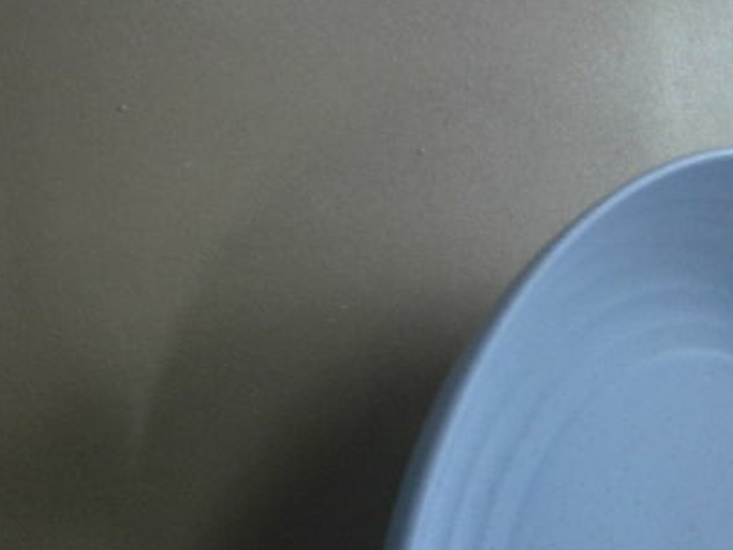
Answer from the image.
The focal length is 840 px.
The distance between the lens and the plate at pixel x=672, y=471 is 0.22 m.
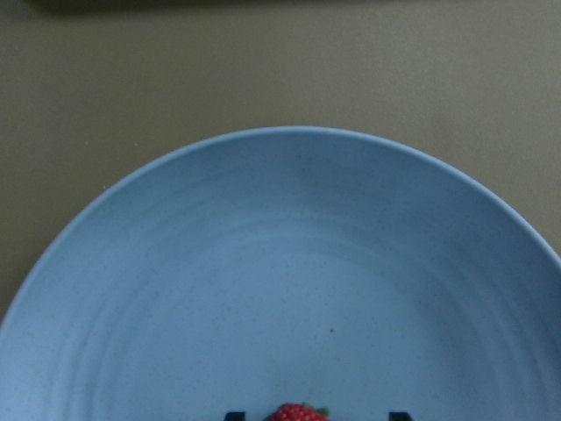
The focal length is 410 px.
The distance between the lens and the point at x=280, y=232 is 0.17 m.
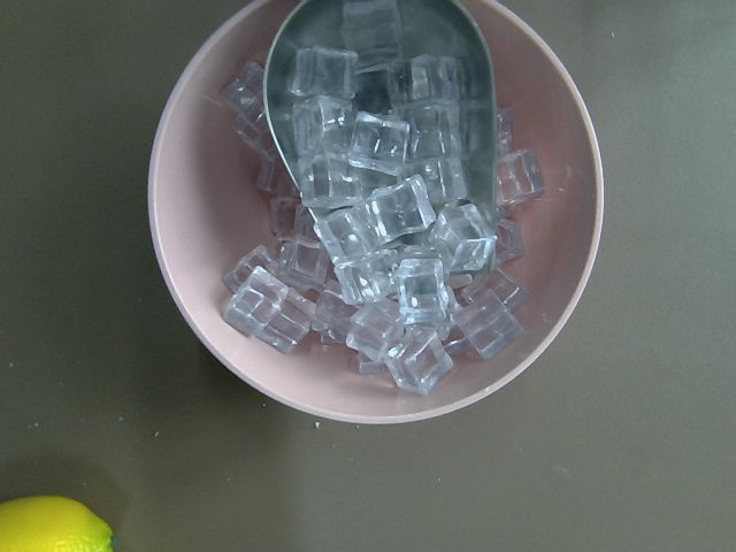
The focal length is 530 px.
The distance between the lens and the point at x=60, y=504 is 0.31 m.
